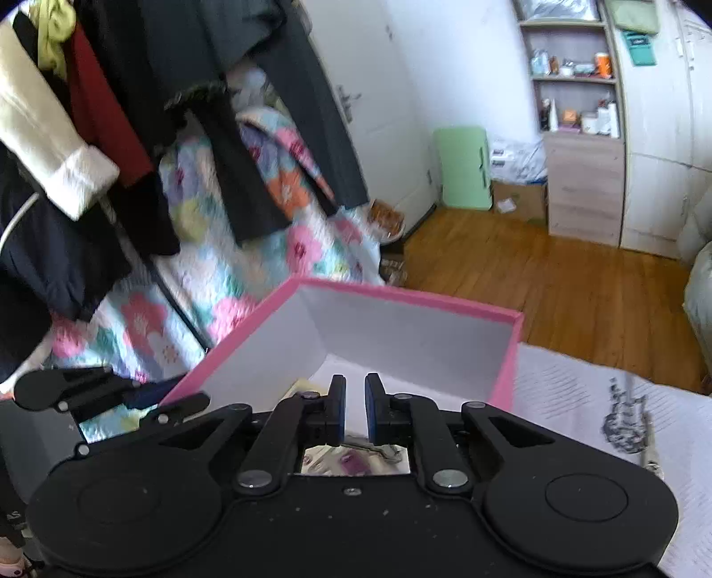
The surface at (537, 131): how much farther than the surface at (170, 390)? I need it in inches. Reply in plain English. The surface at (537, 131) is 51.3 inches farther back.
Depth comparison between the surface at (331, 463) and the surface at (483, 299): which is farther? Reply in plain English. The surface at (483, 299) is more distant.
Which one is less deep in the scene, the surface at (488, 300) or the surface at (260, 325)? Reply in plain English. That's the surface at (260, 325).
